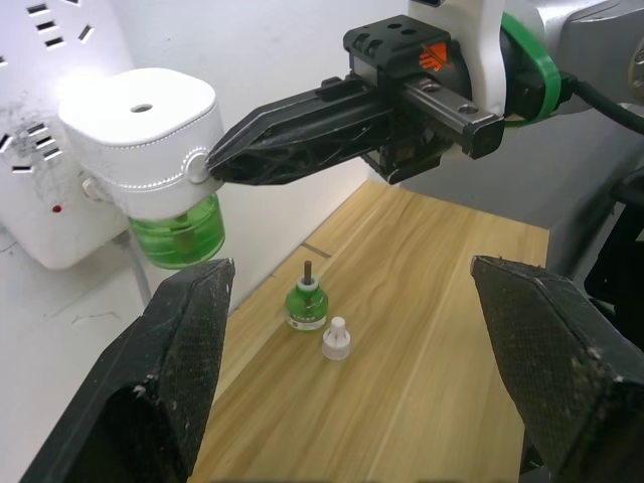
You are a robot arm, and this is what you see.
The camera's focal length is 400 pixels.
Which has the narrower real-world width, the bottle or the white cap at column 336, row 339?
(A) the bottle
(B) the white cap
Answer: B
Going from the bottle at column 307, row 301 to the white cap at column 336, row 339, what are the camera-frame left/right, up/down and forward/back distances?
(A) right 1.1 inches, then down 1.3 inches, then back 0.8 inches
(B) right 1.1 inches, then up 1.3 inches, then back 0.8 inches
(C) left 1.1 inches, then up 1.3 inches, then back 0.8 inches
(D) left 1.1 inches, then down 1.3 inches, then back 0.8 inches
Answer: A
